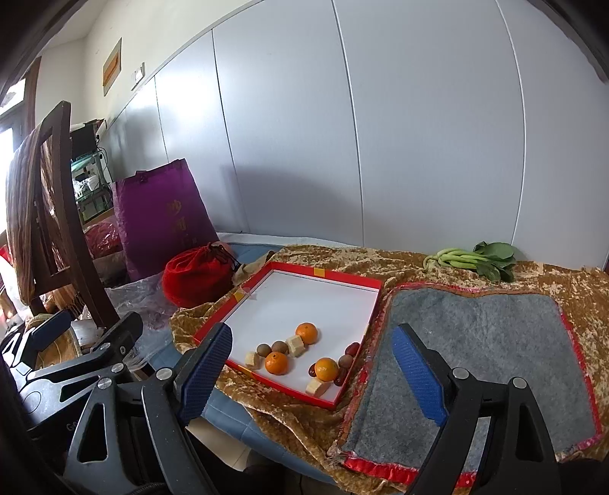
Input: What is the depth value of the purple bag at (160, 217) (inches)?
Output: 18.4 in
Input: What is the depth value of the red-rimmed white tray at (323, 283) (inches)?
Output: 19.2 in
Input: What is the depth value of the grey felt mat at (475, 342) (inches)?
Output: 11.8 in
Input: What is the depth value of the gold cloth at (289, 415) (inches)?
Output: 9.0 in
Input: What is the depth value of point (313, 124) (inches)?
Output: 19.1 in
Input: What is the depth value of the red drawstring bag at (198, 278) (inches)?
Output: 17.4 in
